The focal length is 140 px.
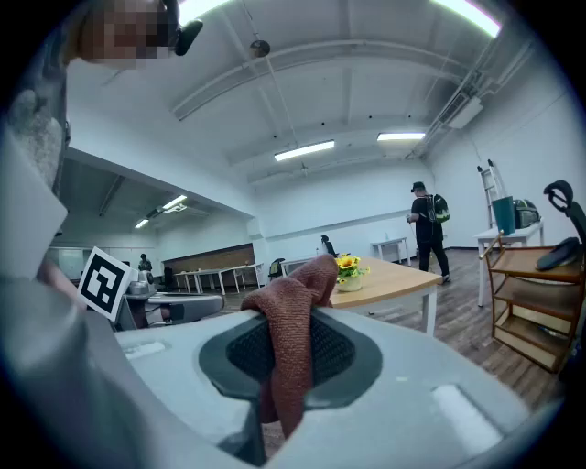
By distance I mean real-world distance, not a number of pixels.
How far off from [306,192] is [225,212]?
2712 mm

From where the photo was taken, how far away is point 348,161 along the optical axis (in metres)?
3.442

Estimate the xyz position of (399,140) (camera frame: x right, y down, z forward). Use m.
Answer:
(2.849, -2.609, 2.801)

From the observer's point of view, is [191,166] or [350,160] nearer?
[191,166]

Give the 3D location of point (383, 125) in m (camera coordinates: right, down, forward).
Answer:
(1.915, -2.404, 2.243)

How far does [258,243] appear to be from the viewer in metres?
3.984

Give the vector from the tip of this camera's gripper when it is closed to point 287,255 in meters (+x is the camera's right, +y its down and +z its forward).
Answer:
(-0.216, 0.513, 3.866)

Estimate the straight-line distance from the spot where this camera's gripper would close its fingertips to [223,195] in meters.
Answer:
3.099

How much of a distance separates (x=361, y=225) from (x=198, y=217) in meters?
5.496

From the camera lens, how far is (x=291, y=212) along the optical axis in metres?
3.900

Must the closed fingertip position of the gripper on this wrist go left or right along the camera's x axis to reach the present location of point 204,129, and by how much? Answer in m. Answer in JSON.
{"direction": "left", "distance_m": 1.695}

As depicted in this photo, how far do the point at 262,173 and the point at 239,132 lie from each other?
1.392 meters

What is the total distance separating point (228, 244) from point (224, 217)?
0.899 metres

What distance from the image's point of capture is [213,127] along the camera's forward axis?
77.25 inches

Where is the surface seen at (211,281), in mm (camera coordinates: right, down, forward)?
(-2989, 1627, 4307)

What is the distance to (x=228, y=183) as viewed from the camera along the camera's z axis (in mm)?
2828

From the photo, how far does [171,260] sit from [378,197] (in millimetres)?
8041

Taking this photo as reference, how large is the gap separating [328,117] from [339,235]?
2852 millimetres

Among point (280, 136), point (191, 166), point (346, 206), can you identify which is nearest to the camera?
point (191, 166)

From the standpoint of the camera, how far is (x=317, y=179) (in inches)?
148.38

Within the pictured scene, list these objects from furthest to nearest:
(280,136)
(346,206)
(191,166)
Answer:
(346,206) > (280,136) > (191,166)

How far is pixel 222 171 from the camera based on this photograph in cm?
265.7

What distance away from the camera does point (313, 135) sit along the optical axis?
252.5cm

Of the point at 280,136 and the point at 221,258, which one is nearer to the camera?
the point at 280,136

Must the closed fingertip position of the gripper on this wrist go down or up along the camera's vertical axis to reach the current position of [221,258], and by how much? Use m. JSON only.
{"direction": "down", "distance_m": 0.725}

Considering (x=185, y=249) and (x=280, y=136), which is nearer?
(x=280, y=136)

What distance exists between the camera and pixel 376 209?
3442 mm
